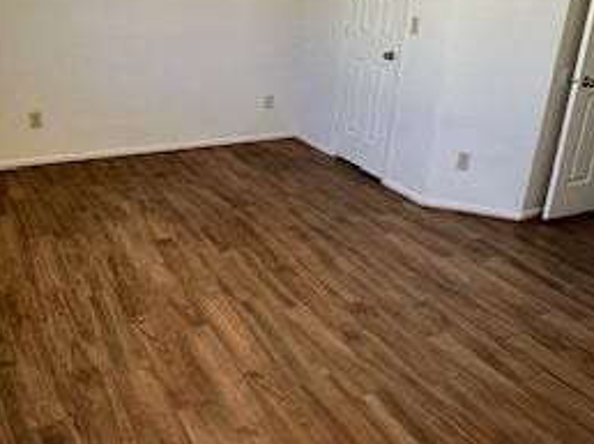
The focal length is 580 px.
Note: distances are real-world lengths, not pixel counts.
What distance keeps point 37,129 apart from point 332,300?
257 centimetres

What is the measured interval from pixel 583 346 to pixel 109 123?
3.37 metres

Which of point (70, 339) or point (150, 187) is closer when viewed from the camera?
point (70, 339)

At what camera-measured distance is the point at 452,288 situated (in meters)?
3.00

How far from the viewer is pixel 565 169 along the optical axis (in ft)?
12.1

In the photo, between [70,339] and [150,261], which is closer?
[70,339]

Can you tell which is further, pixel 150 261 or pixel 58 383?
pixel 150 261

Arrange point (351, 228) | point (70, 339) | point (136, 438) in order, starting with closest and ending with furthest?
1. point (136, 438)
2. point (70, 339)
3. point (351, 228)

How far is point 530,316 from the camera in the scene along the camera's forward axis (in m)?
2.82

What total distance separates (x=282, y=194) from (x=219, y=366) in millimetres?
1834

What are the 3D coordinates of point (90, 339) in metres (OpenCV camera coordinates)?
(-0.86, 0.47, 2.38)

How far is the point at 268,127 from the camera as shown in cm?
504

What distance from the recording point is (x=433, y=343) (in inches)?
101

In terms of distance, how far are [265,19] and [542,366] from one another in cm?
334

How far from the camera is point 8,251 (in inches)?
116

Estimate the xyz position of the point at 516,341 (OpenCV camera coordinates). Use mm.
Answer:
(931, 497, 2639)

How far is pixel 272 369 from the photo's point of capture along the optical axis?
2.32 meters

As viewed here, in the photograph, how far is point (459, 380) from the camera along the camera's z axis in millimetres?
2370

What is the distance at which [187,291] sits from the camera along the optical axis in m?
2.76

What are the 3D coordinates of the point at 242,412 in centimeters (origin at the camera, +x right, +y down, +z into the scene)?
(-20, 66, 209)

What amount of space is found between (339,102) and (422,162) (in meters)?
0.99

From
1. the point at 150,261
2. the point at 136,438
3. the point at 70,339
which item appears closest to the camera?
the point at 136,438

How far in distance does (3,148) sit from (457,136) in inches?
122
